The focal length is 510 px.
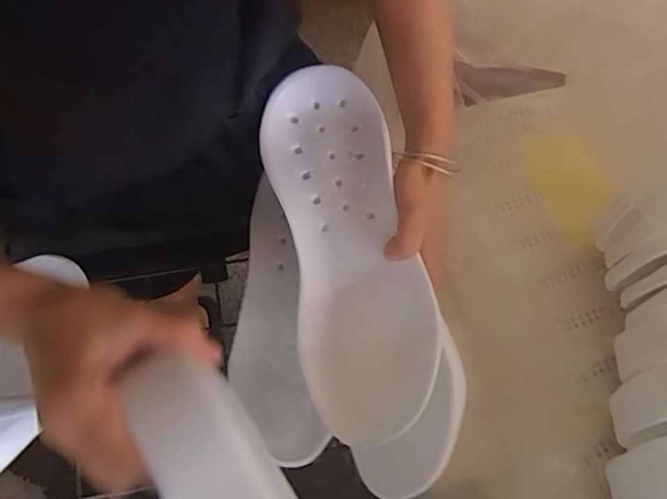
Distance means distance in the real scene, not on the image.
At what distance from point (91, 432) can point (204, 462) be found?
0.191ft

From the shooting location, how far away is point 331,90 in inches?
16.86

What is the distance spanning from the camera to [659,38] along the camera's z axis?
417 mm

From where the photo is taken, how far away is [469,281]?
0.48m

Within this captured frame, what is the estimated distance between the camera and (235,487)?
0.805 feet

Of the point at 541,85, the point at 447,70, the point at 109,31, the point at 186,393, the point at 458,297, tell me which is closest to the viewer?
the point at 109,31

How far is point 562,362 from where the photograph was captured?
473 mm

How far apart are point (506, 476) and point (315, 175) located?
296 mm

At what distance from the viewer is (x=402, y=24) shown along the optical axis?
39.2 centimetres

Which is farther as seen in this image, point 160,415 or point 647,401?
point 647,401

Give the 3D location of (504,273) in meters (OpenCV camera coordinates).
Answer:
(0.165, 0.023, 0.494)

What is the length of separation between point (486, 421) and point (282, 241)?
0.24 meters

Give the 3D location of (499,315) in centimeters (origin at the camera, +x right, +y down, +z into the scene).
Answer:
(15.5, 6.1, 47.6)

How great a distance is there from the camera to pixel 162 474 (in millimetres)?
241

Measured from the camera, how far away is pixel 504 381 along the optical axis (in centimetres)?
45.1

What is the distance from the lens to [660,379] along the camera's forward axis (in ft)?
1.32

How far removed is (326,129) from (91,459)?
294mm

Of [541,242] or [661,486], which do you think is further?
[541,242]

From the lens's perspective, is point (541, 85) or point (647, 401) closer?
point (647, 401)

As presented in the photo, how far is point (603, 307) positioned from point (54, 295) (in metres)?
0.47

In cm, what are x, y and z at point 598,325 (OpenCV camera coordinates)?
(25.5, 7.3, 49.2)

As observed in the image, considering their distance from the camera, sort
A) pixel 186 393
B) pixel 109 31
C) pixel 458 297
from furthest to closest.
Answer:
pixel 458 297 > pixel 186 393 > pixel 109 31

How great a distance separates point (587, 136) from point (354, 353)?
0.30 metres
